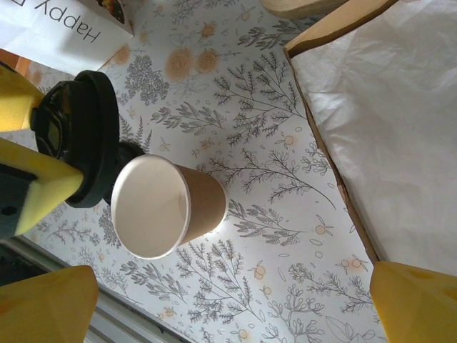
Q1. Would the centre of the photo get closer to the lid at (78, 136) if the lid at (78, 136) were nudged slightly rightward?
A1. yes

Q2. For a viewer looking at a mirror reflection of this photo, which item sits on the left-hand side, the open cup at (168, 207) or the lid at (78, 136)?
A2. the open cup

Q3. If paint floods the photo upward from the bottom, does the lid at (78, 136) stay clear of it longer than the open cup at (168, 207)?
A3. yes

Q4. In top-left-origin pixel coordinates, would checking whether the y of the open cup at (168, 207) exceeds the y of the lid at (78, 136) return true?
A4. yes

